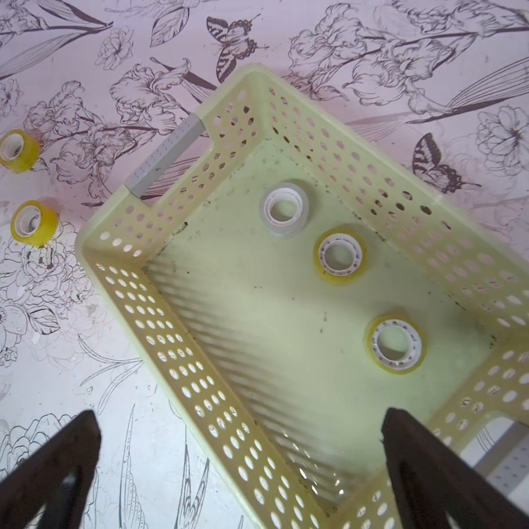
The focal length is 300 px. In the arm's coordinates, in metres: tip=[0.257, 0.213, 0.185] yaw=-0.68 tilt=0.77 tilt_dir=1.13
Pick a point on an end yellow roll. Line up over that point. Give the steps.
End yellow roll: at (394, 343)
Going straight down, the gripper lands at: (287, 380)
Gap right in the picture ≈ 0.089 m
Gap up in the picture ≈ 0.030 m
Picture right, in the arm's axes = (cos(yaw), sin(yaw)) = (cos(-0.68), sin(-0.68)) = (0.778, -0.629)
Picture up, in the arm's axes = (-sin(yaw), cos(yaw)) = (0.629, 0.778)
Move = gap right · picture right + gap up · picture up = 0.089 · (0.778, -0.629) + 0.030 · (0.629, 0.778) = (0.088, -0.033) m
Target = tip + move = (0.257, 0.213) + (0.088, -0.033) = (0.345, 0.180) m
Distance to move = √(0.088² + (-0.033)²) = 0.094 m
Already lined up (within 0.02 m)? 0.094 ≥ 0.02, so no
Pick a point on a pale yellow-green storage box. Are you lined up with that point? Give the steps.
Pale yellow-green storage box: at (193, 366)
Going straight down, the gripper lands at: (287, 380)
Gap right in the picture ≈ -0.076 m
Gap up in the picture ≈ 0.011 m
Picture right, in the arm's axes = (cos(yaw), sin(yaw)) = (cos(-0.68), sin(-0.68)) = (0.778, -0.629)
Picture up, in the arm's axes = (-sin(yaw), cos(yaw)) = (0.629, 0.778)
Move = gap right · picture right + gap up · picture up = -0.076 · (0.778, -0.629) + 0.011 · (0.629, 0.778) = (-0.052, 0.056) m
Target = tip + move = (0.257, 0.213) + (-0.052, 0.056) = (0.205, 0.269) m
Distance to move = √((-0.052)² + 0.056²) = 0.076 m
Lined up (within 0.02 m)? 0.076 ≥ 0.02, so no
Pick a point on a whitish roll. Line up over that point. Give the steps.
Whitish roll: at (284, 209)
Going straight down, the gripper lands at: (287, 380)
Gap right in the picture ≈ 0.003 m
Gap up in the picture ≈ 0.148 m
Picture right, in the arm's axes = (cos(yaw), sin(yaw)) = (cos(-0.68), sin(-0.68)) = (0.778, -0.629)
Picture up, in the arm's axes = (-sin(yaw), cos(yaw)) = (0.629, 0.778)
Move = gap right · picture right + gap up · picture up = 0.003 · (0.778, -0.629) + 0.148 · (0.629, 0.778) = (0.095, 0.113) m
Target = tip + move = (0.257, 0.213) + (0.095, 0.113) = (0.352, 0.326) m
Distance to move = √(0.095² + 0.113²) = 0.148 m
Already lined up (within 0.02 m)? 0.148 ≥ 0.02, so no
